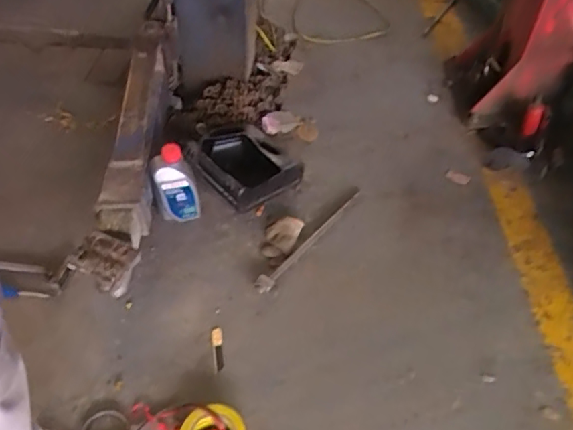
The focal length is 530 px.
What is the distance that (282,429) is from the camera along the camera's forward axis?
3.270ft

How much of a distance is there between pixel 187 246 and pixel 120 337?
0.937 ft

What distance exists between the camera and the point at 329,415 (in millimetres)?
1023

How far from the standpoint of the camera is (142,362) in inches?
41.06

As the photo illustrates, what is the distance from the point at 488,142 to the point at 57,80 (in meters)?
1.386

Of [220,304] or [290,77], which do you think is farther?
[290,77]

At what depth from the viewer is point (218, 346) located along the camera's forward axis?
3.642 feet

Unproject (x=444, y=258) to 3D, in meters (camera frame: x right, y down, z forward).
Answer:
(0.397, 0.108, 1.334)

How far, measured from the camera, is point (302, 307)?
3.880 feet

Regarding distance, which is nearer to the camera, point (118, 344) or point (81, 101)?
point (118, 344)

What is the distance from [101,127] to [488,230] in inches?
42.11

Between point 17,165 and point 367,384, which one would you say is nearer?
point 367,384

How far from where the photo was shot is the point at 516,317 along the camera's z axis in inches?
47.37

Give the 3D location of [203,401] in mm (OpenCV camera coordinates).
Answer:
(-156, 351, 1002)

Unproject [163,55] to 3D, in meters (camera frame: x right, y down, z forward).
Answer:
(-0.342, -0.443, 1.483)

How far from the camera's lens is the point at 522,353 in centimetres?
113.0

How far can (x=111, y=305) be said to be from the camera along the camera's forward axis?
1125 mm

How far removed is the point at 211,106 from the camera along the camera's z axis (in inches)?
61.44

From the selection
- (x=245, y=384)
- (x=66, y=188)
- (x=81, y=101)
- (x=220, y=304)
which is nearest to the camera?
(x=245, y=384)

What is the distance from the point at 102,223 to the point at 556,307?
1034 millimetres

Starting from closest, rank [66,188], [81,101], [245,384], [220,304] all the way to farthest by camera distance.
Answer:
[245,384] < [220,304] < [66,188] < [81,101]

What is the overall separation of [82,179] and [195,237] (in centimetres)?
37.4

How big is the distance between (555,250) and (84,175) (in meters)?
1.233
